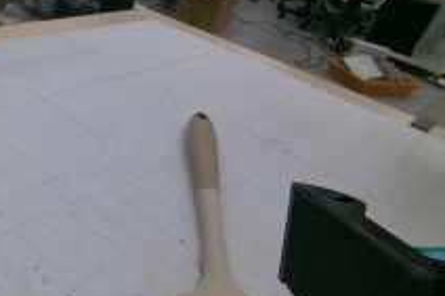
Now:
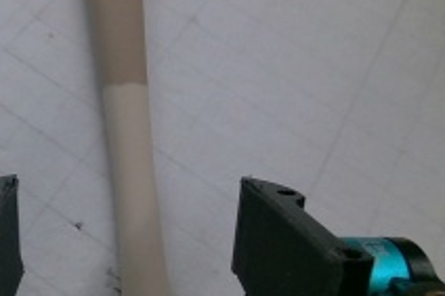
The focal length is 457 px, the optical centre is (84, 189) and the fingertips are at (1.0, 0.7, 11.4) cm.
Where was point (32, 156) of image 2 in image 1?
[159, 211]
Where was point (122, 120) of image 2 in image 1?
[206, 206]
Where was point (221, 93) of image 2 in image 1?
[259, 209]
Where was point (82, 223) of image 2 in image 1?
[183, 240]
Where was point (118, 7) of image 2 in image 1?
[206, 164]
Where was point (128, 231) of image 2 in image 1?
[208, 244]
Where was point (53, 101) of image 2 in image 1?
[170, 195]
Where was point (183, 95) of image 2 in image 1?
[238, 206]
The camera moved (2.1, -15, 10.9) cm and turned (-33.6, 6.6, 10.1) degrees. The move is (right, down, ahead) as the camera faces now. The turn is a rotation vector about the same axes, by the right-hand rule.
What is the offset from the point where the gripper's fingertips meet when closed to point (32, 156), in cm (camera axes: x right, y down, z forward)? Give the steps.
In image 1: (159, 211)
Lens distortion: small
Without the rotation = (159, 211) rotated by (33.6, -6.6, -10.1) degrees = (89, -93)
Shift in y = -93 − 156 = -249 px
Pixels from centre = -93 − 189 = -282 px
Depth = (focal length × move down − pixels from centre × move ahead) / shift = (457 × (-15) − (-282) × 10.9) / (-249) = (-6855 − (-3073.8)) / (-249) = -3781.2 / (-249) = 15.2 cm
Right of the camera = (x − centre x) × depth / focal length = (32 − 84) × 15.2 / 457 = -1.7 cm
Down from the camera = (y − centre y) × depth / focal length = (156 − 189) × 15.2 / 457 = -1.1 cm
From the fingertips = (right, down, depth) − fingertips = (-1.7, -1.1, 15.2) − (1.0, 0.7, 11.4) = (-2.7, -1.8, 3.8) cm
Is that point where the fingertips would close? no
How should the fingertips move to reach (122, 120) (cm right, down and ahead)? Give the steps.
In image 1: (206, 206)
Lens distortion: small
Without the rotation = (206, 206) rotated by (33.6, -6.6, -10.1) degrees = (141, -108)
Shift in y = -108 − 120 = -228 px
Pixels from centre = -108 − 189 = -297 px
Depth = (focal length × move down − pixels from centre × move ahead) / shift = (457 × (-15) − (-297) × 10.9) / (-228) = (-6855 − (-3237.3)) / (-228) = -3617.7 / (-228) = 15.9 cm
Right of the camera = (x − centre x) × depth / focal length = (122 − 84) × 15.9 / 457 = 1.3 cm
Down from the camera = (y − centre y) × depth / focal length = (120 − 189) × 15.9 / 457 = -2.4 cm
From the fingertips = (right, down, depth) − fingertips = (1.3, -2.4, 15.9) − (1.0, 0.7, 11.4) = (0.3, -3.1, 4.5) cm
Is that point where the fingertips would close? no
